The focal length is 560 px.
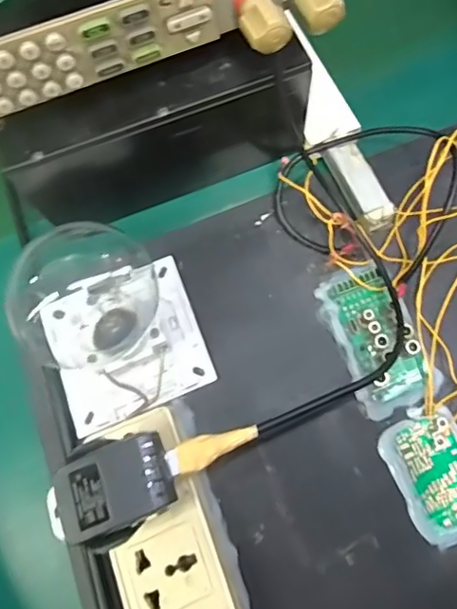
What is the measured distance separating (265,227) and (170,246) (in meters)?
0.07

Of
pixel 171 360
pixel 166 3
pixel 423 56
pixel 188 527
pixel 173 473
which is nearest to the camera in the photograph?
pixel 166 3

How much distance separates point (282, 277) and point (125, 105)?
0.502 ft

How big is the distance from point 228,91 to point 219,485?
0.23 meters

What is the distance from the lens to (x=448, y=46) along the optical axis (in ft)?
1.49

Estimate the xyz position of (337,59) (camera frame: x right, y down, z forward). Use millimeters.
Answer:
(110, -249, 535)

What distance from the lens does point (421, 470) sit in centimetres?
34.4

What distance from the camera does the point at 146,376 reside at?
0.37 meters

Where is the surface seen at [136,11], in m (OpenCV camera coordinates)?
(-0.044, -0.138, 0.251)

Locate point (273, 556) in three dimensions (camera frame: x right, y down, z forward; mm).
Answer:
(27, 138, 342)

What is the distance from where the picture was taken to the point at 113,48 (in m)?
0.26

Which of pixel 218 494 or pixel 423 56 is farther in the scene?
pixel 423 56

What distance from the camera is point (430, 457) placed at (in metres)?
0.34

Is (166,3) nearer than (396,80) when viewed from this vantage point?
Yes

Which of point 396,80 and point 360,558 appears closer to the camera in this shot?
point 360,558

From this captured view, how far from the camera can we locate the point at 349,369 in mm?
361

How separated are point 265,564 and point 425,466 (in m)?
0.11

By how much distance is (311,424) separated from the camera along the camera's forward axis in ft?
1.17

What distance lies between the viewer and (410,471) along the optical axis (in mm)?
345

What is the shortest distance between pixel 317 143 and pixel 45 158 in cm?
18.6

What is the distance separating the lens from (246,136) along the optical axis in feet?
1.30

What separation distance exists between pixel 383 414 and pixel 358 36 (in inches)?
14.45

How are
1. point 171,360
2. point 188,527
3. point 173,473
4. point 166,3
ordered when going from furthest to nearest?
point 171,360
point 188,527
point 173,473
point 166,3
